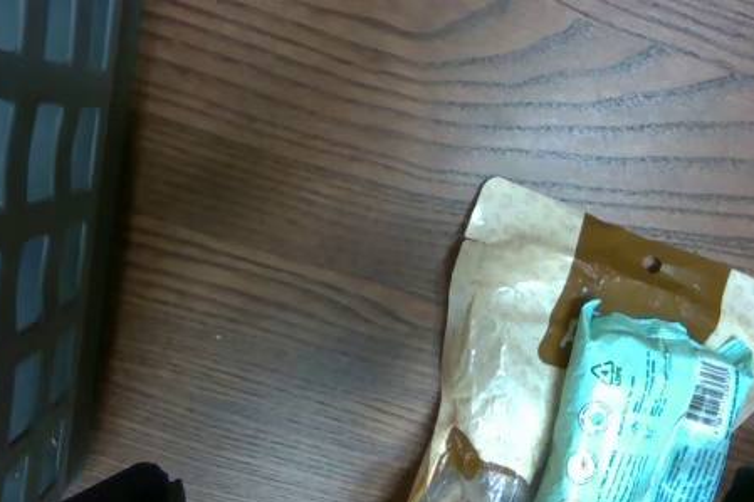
How far left or right of the fingertips is the teal packet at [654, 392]? Report lengths in inches.
Answer: 3.2 inches right
In the direction the gripper is pointing, how far off is the teal packet? Report lengths in inches.
Answer: 3.8 inches
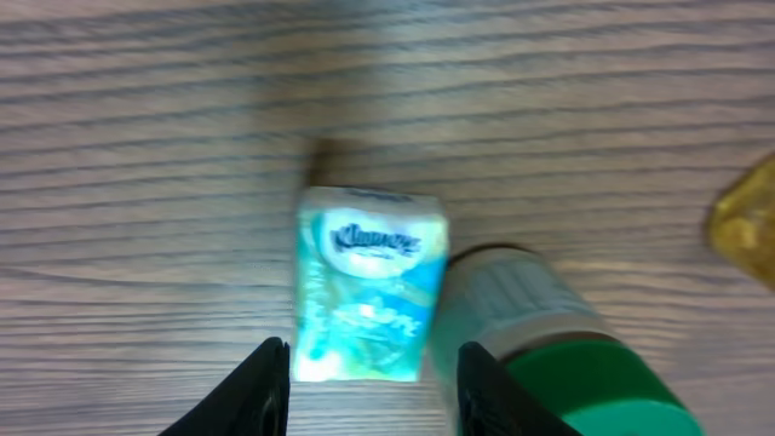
In the direction the gripper is pointing, how far off is the small teal-and-white Kleenex tissue pack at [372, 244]? Report lengths in inches.
Answer: 1.6 inches
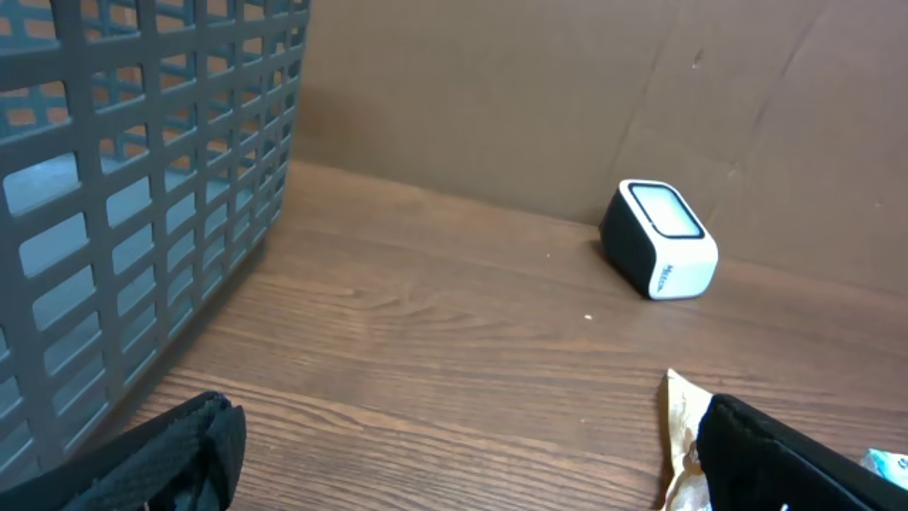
In the direction the gripper is pointing, how far off is the basket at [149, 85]? Report lengths in inches.
Answer: 4.6 inches
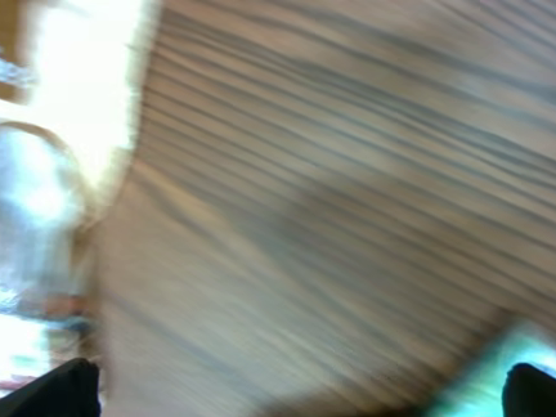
In the direction the gripper is pointing, how far off is the PanTree snack bag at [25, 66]? Report lengths in inches.
Answer: 4.9 inches
